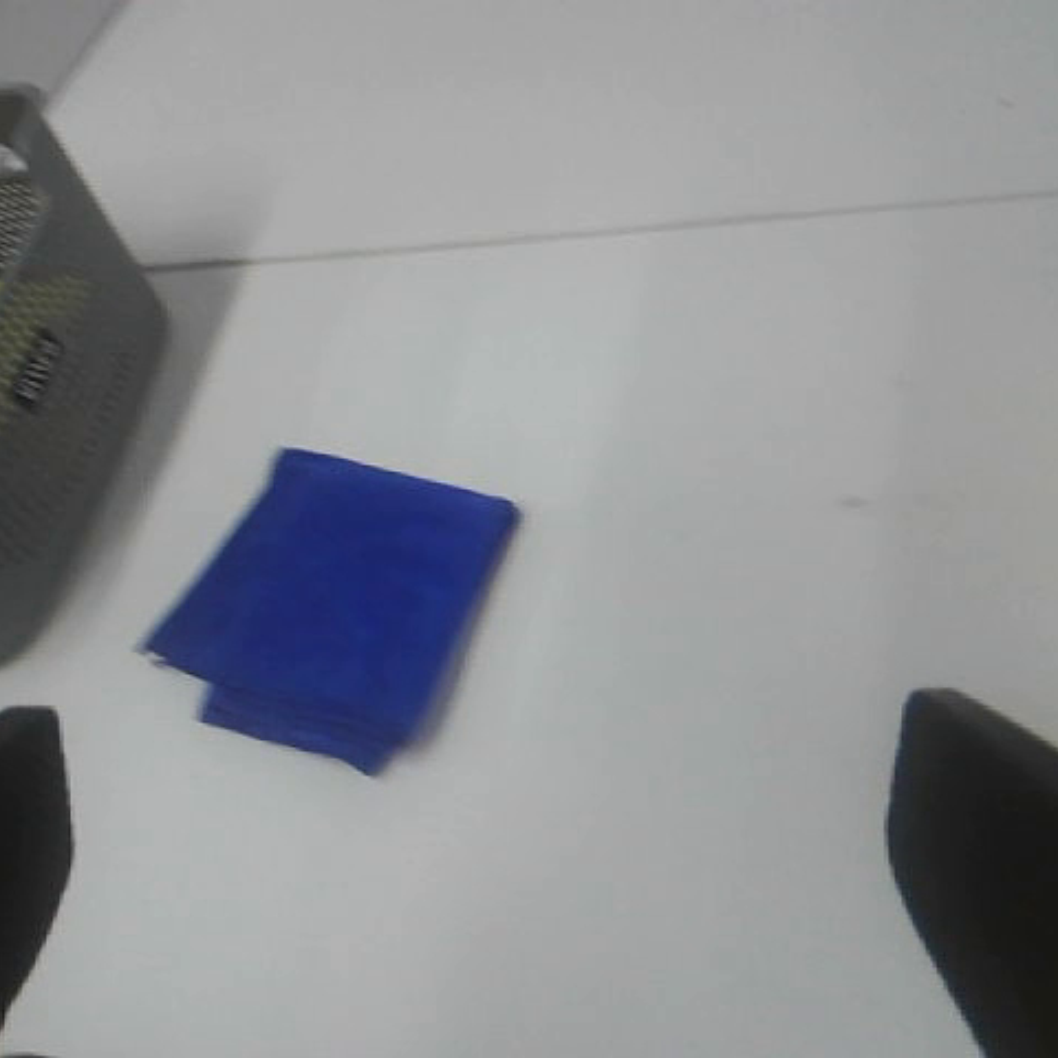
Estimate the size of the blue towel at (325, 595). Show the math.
Physical size ≈ 17.6 cm
Opposite edges: (265, 738), (378, 470)
Size in the image = √((378 - 265)² + (738 - 470)²) = 291 px
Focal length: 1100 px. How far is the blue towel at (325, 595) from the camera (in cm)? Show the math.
Depth = focal length × physical size / size in the image = 1100 × 17.6 / 291 = 66.5 cm
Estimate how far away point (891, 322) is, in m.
0.644
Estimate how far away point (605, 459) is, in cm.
64.4
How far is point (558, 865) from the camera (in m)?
0.510
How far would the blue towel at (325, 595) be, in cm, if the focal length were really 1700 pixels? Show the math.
Depth = focal length × physical size / size in the image = 1700 × 17.6 / 291 = 102.8 cm
